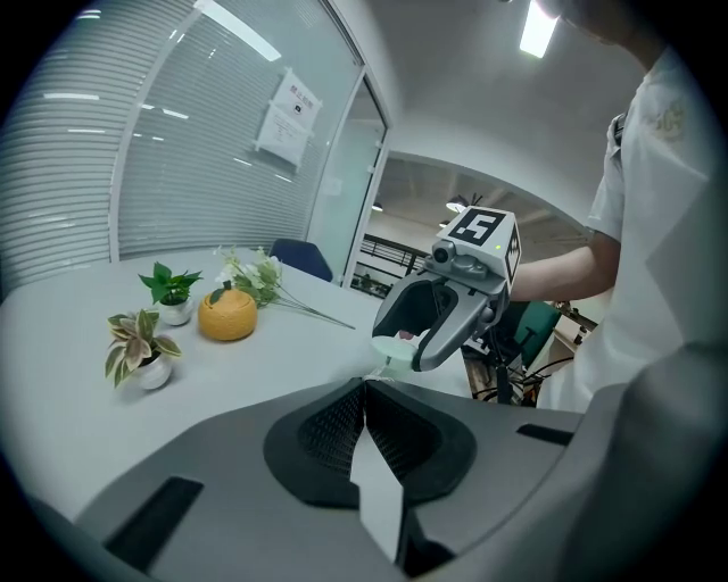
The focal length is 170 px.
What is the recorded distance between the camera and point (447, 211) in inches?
117.60

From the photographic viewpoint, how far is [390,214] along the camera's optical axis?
344.2cm

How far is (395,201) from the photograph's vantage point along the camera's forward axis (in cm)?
324.5

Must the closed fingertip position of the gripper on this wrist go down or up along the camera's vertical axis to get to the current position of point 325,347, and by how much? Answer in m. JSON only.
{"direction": "down", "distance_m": 0.046}

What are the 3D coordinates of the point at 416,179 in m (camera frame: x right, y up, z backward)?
(0.967, 2.067, -2.700)

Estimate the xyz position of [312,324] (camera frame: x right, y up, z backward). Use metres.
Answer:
(-0.110, -0.068, -0.357)

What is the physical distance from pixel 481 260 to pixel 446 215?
355.8 cm

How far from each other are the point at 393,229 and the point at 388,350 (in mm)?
3714

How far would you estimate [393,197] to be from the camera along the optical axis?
3.229m

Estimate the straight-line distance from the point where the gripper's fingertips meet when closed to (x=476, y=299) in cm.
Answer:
12.2

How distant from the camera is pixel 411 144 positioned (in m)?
1.724

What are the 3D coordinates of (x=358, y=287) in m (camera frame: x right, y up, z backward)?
(-0.079, 0.101, -2.948)

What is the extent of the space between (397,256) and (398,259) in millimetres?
61

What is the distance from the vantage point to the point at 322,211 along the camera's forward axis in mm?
1280

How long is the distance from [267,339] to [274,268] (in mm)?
183

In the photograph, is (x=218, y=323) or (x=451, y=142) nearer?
(x=218, y=323)

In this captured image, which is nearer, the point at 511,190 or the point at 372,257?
the point at 511,190

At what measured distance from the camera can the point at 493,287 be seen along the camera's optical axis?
5.89 inches

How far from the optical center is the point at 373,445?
0.158 metres

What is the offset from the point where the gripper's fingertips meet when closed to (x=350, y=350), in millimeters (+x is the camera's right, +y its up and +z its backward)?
(-32, -56, -204)

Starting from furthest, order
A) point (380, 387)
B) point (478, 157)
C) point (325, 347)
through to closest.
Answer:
1. point (478, 157)
2. point (325, 347)
3. point (380, 387)

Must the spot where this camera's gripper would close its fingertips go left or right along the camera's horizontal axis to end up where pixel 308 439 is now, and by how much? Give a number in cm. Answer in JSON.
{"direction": "left", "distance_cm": 2.8}

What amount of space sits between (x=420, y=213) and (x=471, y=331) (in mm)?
3583

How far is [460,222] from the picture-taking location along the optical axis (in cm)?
19.2

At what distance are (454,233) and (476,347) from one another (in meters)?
2.277

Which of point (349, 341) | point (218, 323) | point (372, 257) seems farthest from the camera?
point (372, 257)

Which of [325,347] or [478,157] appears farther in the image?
[478,157]
